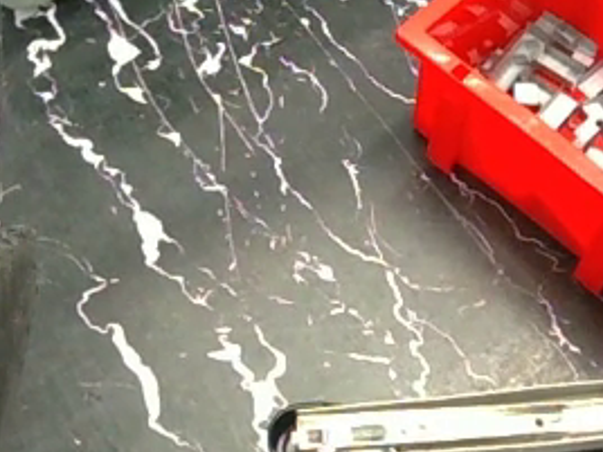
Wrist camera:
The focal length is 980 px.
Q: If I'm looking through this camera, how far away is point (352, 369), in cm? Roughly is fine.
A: ~43 centimetres
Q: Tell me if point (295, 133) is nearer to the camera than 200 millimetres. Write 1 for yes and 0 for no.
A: 0
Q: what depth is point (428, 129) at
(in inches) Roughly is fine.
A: ~18 inches
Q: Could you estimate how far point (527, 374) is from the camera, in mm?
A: ~425 millimetres
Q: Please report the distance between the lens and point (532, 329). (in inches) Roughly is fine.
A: ~17 inches
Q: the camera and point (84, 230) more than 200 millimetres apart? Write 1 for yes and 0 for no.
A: 1
